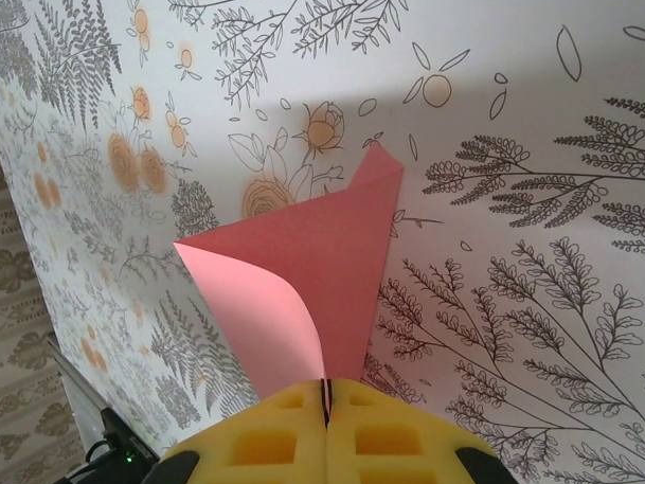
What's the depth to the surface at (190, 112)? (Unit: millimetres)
210 millimetres
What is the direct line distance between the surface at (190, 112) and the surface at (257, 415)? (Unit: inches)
7.0 inches
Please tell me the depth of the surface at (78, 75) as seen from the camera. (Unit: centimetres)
28.5 centimetres
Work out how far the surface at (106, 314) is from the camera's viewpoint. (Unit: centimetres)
40.7 centimetres
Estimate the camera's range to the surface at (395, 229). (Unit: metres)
0.148 metres
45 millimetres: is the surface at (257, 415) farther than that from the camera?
yes
